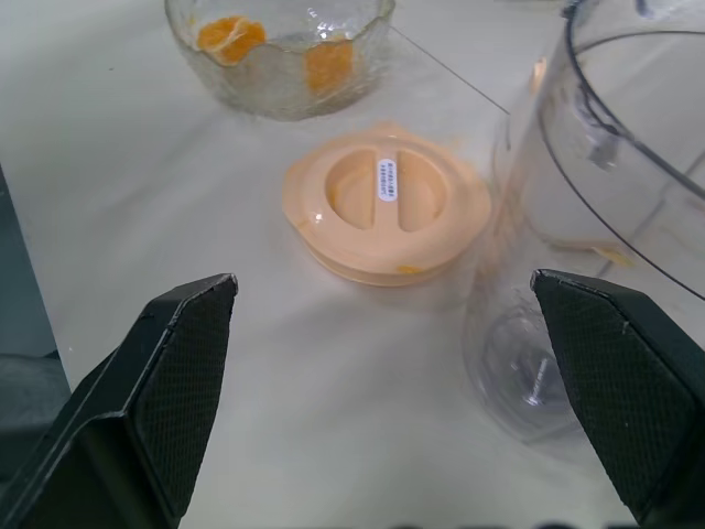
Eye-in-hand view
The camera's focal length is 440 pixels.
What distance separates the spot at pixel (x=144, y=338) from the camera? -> roughly 67 mm
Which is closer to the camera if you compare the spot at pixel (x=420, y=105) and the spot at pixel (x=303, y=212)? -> the spot at pixel (x=303, y=212)
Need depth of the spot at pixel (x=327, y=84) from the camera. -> roughly 341 mm
